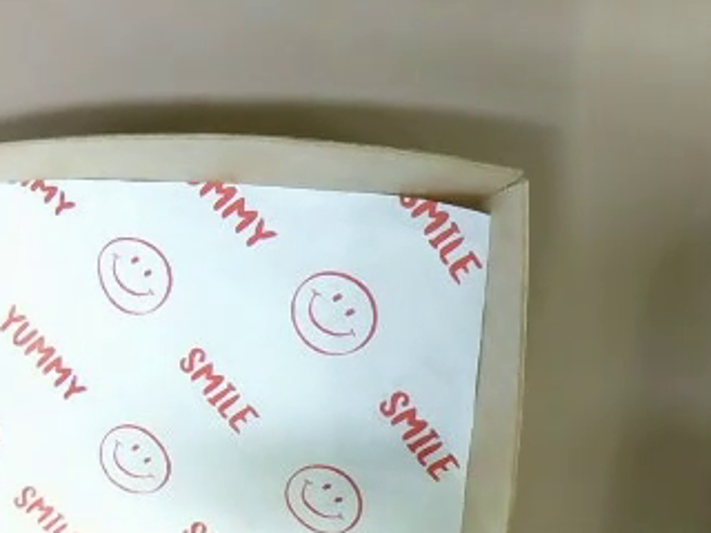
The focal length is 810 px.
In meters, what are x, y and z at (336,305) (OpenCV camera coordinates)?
(-0.004, 0.008, 0.159)

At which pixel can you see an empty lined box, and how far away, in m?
(209, 451), 0.173 m

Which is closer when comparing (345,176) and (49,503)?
(345,176)

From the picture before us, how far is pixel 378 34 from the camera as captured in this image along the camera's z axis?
0.489 ft

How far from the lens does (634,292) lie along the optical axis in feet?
0.493

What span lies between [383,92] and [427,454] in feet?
0.240

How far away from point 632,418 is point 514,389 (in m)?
0.030

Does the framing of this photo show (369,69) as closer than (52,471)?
Yes

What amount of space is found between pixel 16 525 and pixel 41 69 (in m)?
0.110

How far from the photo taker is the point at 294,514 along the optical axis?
0.568 ft

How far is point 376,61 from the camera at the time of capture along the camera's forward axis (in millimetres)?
150

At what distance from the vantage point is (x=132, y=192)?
0.160 meters

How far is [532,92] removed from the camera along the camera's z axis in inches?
5.74

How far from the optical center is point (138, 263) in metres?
0.165

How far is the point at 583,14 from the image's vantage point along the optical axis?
14.1 centimetres

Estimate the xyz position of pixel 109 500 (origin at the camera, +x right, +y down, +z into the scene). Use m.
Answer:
(-0.060, 0.055, 0.182)

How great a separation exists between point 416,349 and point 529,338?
0.074ft
